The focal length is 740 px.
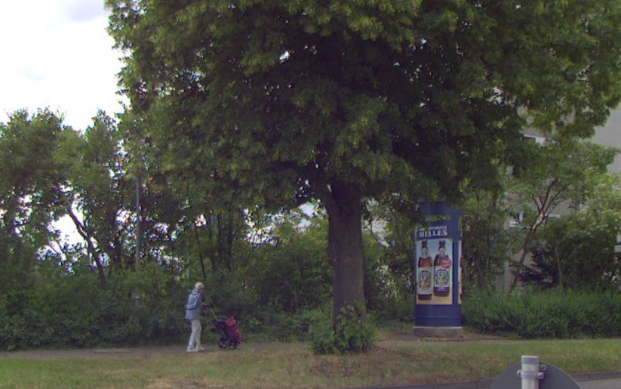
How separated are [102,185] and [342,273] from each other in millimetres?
7375

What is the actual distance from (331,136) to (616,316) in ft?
52.1

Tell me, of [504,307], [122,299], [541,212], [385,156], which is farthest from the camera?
[541,212]

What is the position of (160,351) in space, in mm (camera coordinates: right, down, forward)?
(-2922, 2937, 14102)

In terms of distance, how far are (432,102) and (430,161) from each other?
4.24 feet

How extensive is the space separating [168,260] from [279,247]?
334cm

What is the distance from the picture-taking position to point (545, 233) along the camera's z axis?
98.1 ft

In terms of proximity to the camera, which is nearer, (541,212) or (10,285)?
(10,285)

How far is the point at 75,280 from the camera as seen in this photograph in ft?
57.8

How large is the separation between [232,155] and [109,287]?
25.1ft

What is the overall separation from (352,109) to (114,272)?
857cm

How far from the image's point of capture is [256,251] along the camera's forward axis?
22534 mm

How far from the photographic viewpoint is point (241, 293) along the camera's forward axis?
69.1 feet

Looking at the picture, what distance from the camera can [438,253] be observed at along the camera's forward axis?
73.8ft

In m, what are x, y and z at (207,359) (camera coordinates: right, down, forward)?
(-1.80, 2.73, 12.62)

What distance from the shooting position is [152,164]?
1354 cm

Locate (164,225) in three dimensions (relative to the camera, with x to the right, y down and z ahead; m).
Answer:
(-4.23, 0.85, 21.14)

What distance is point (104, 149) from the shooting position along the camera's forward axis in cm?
1976

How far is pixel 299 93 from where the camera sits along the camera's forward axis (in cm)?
1306

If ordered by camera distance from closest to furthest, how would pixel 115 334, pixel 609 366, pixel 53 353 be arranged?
pixel 53 353, pixel 609 366, pixel 115 334

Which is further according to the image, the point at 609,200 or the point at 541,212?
the point at 541,212

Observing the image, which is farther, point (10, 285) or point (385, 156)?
point (10, 285)

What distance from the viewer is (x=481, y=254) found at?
29985mm
